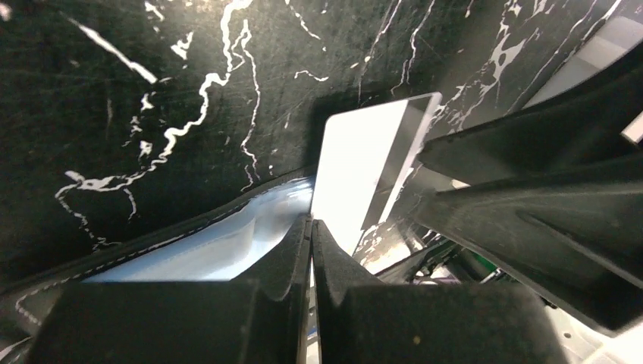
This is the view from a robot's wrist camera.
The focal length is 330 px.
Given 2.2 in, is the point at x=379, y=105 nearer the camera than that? no
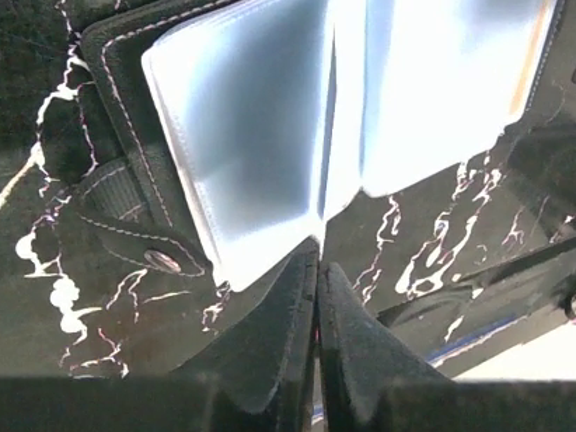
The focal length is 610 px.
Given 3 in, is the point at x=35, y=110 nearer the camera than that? no
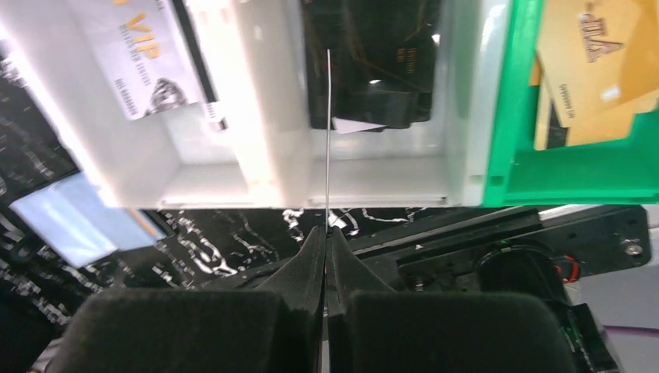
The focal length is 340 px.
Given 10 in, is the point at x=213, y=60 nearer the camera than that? yes
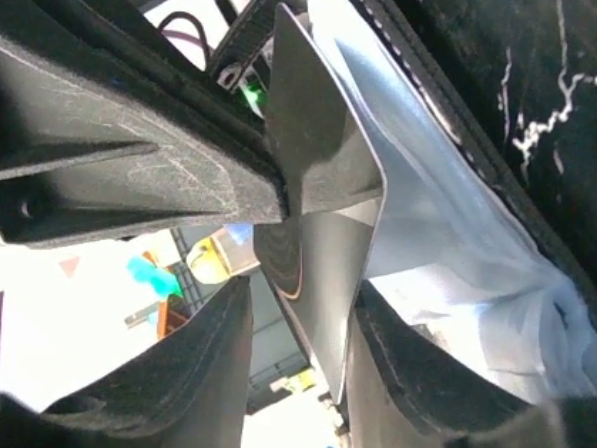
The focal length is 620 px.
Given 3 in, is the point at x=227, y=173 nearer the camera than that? no
